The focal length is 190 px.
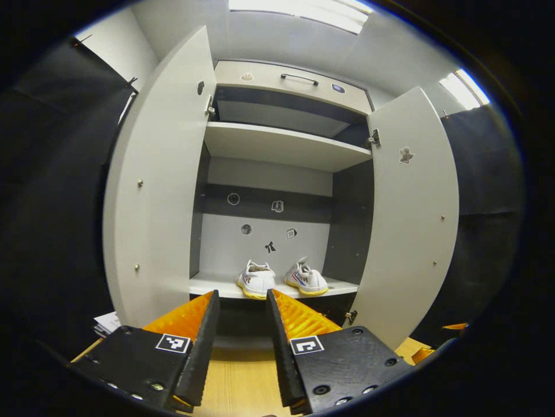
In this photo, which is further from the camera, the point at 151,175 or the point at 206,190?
the point at 206,190

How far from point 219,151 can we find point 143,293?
1.714ft

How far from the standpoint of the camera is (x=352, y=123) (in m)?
0.542

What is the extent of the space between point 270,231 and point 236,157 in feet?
1.051

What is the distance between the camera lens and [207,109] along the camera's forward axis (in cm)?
34.2

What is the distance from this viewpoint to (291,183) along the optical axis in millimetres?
659

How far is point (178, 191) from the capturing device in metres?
0.262

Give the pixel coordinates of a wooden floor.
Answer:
(240, 376)

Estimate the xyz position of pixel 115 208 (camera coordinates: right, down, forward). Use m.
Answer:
(-0.127, 0.000, 0.105)

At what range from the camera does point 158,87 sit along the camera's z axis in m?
0.123

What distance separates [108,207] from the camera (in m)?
0.102

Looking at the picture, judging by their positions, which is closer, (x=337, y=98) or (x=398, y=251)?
(x=398, y=251)

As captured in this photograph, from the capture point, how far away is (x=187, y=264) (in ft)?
1.095

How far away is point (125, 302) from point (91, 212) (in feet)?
2.542

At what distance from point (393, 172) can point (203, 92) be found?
0.469 m

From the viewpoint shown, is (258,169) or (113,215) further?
(258,169)

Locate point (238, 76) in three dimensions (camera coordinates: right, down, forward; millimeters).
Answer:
(-91, -427, 387)

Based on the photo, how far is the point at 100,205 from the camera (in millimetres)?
553
